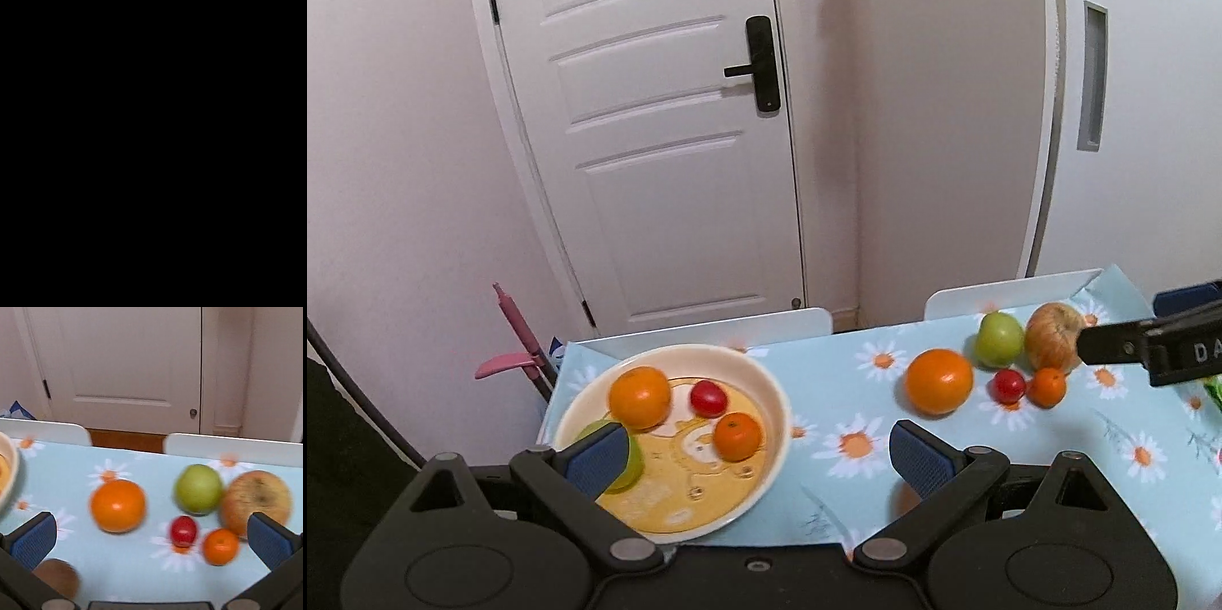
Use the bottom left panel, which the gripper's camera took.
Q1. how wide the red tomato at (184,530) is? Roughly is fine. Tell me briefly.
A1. Measured across, the red tomato at (184,530) comes to 3cm.

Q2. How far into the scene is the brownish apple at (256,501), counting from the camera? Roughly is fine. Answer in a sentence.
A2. The photo places the brownish apple at (256,501) at a depth of 28cm.

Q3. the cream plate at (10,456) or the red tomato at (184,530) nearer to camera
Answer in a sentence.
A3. Of the two, the cream plate at (10,456) and the red tomato at (184,530), the one nearest the camera is the red tomato.

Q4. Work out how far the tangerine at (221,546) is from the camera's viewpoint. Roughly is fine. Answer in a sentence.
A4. Along the camera's viewing axis, the tangerine at (221,546) is 28cm out.

